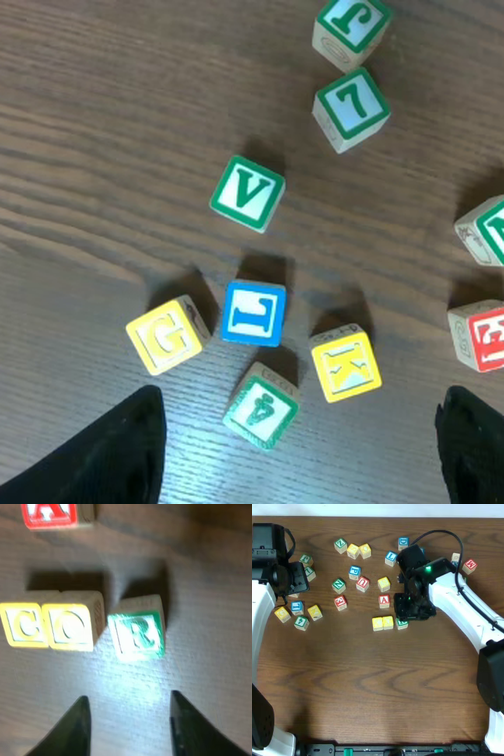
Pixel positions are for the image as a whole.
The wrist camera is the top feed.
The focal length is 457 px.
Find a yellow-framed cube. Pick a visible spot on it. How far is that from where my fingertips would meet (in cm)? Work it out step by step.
Where the fingertips would meet: pixel (294, 413), depth: about 9.5 cm
Yellow-framed cube: pixel (346, 366), depth: about 23.4 cm
Forward = object depth - fingertip depth = 23.4 - 9.5 = 13.9 cm
Right of the fingertips: about 2.5 cm
Down from the fingertips: about 2.5 cm
Straight-line distance = sqrt(forward^2 + right^2 + down^2) = sqrt(13.9^2 + 2.5^2 + 2.5^2) = 14.3 cm
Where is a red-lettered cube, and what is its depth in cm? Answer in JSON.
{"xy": [492, 336], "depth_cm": 23.7}
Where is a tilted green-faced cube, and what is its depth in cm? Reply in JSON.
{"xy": [262, 411], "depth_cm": 23.3}
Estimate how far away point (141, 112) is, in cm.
26.2
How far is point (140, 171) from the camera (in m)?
0.26
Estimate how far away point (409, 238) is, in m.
0.27
